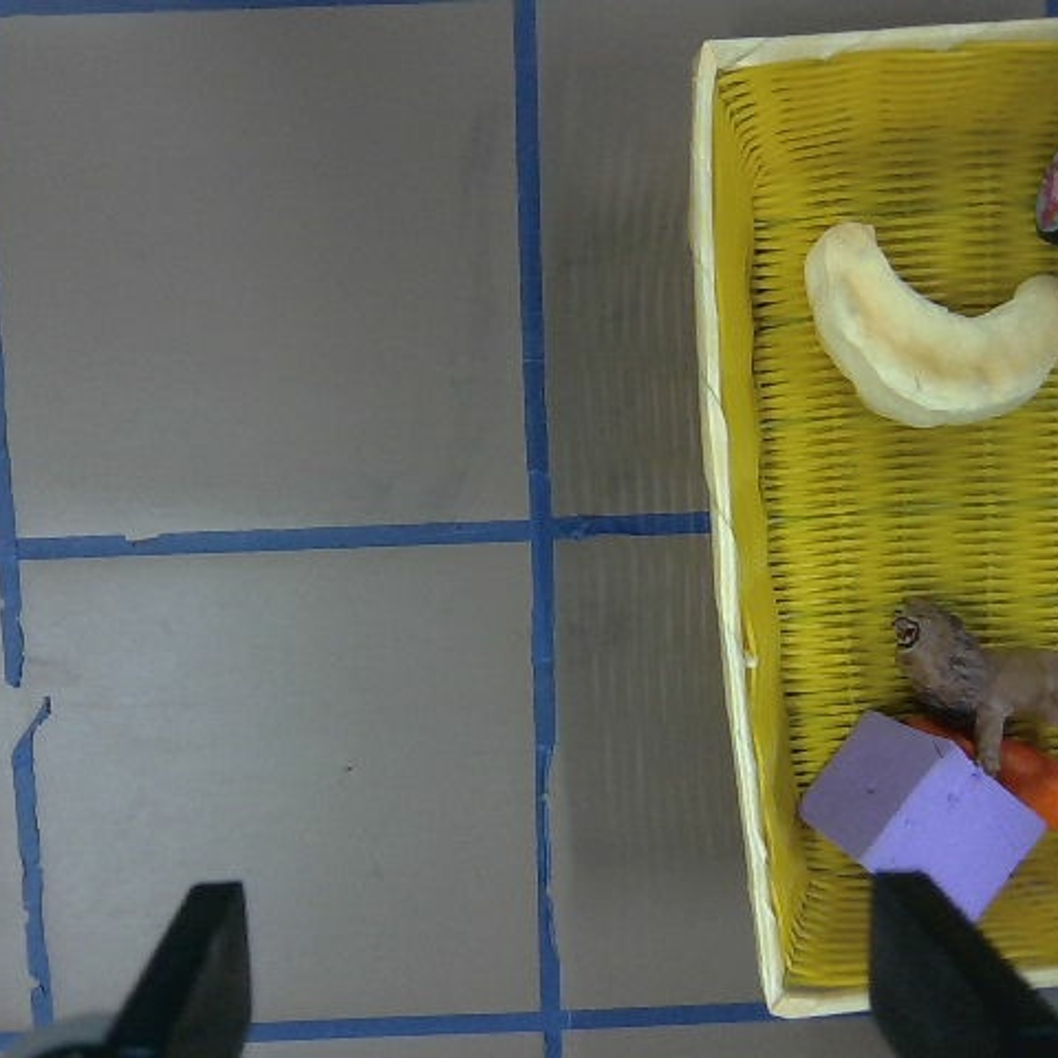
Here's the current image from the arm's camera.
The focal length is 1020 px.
> check: width of the purple block < 5.2 inches?
[A] No
[B] Yes
[B] Yes
> Could you tell me how far apart the purple block @ (x=900, y=799) and the yellow tray @ (x=1032, y=519) really are?
[A] 3.0 inches
[B] 5.8 inches
[B] 5.8 inches
